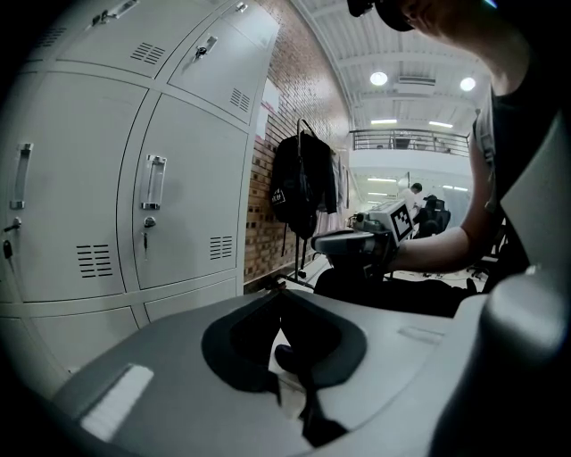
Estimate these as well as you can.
Query: Please compute the straight-line distance between point (x=311, y=256) and point (x=329, y=190).
A: 7.96 meters B: 1.56 meters C: 4.62 meters D: 2.69 meters
Result: B
Query: Which is farther out, point (x=311, y=256) or point (x=329, y=190)?
A: point (x=311, y=256) B: point (x=329, y=190)
Result: A
